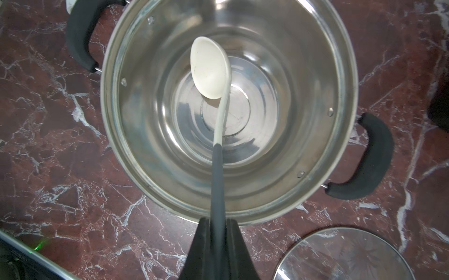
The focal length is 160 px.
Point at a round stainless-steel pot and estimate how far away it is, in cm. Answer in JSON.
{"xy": [146, 145], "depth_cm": 19.7}
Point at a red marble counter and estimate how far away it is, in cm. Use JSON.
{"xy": [48, 121], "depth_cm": 29.1}
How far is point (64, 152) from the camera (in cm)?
29.0
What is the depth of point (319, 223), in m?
0.273
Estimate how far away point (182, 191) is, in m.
0.187
